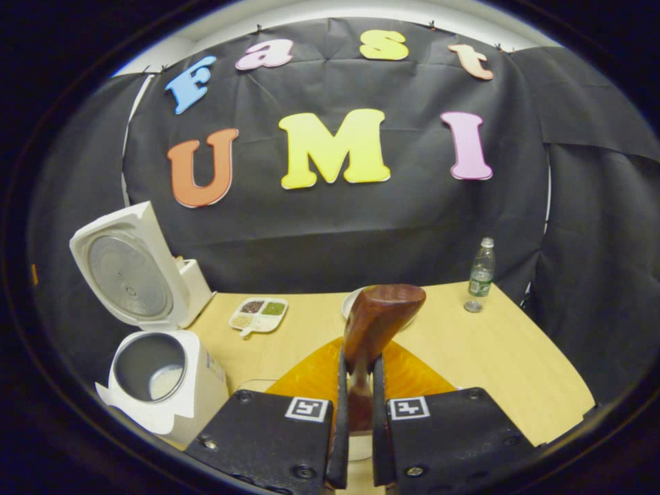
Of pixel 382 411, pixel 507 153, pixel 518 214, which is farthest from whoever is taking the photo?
pixel 518 214

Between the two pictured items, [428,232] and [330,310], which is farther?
[428,232]

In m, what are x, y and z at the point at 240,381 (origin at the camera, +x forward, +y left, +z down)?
(0.353, 0.202, 0.316)

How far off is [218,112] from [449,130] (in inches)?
33.48

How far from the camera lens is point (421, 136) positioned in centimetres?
61.5

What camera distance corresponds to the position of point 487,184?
2.062 ft

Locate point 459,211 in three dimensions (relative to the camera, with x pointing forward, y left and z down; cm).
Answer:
(67.0, -45.3, -15.0)

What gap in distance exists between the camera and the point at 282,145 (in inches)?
25.57

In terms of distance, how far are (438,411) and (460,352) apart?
1.427 feet

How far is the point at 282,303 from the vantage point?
63.1 centimetres

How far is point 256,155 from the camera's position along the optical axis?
2.159ft

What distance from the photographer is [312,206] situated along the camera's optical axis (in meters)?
0.700

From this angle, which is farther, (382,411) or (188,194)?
(188,194)

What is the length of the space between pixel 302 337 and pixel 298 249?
1.125ft

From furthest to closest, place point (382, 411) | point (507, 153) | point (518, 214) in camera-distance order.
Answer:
point (518, 214)
point (507, 153)
point (382, 411)

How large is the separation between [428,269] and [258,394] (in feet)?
2.562

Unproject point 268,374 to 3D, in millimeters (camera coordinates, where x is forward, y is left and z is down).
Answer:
(380, 140, 300)

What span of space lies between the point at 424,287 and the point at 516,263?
20.67 inches

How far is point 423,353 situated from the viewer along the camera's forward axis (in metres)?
0.386

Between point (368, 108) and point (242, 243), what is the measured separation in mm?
687

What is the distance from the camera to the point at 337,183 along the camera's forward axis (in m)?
0.679

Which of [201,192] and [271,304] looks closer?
[271,304]

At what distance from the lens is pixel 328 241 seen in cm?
72.5
